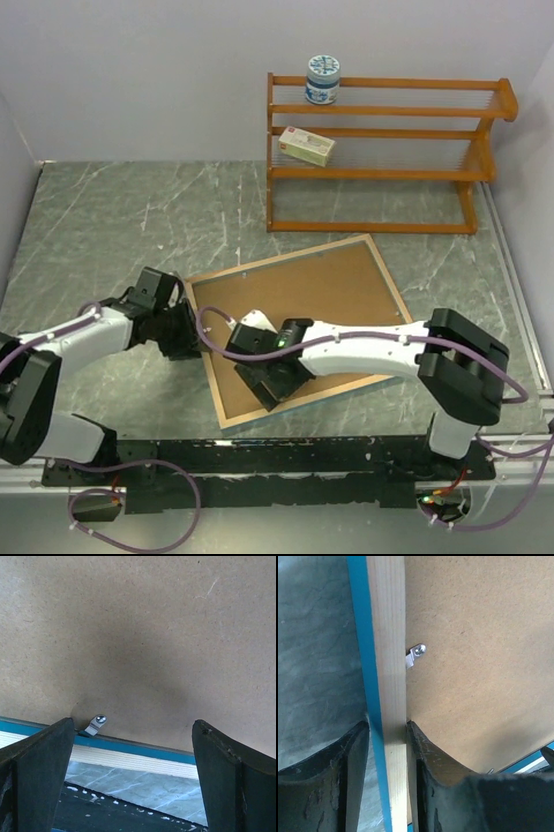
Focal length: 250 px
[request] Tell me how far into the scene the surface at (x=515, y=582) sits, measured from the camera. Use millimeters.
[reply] 135
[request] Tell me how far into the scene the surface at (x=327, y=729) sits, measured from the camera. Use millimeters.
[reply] 135
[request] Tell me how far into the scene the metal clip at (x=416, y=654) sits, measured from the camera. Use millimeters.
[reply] 128
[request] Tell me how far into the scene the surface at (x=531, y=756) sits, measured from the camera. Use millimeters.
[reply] 313
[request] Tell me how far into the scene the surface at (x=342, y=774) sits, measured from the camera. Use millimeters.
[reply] 76
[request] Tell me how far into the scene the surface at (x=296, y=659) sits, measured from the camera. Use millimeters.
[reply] 104
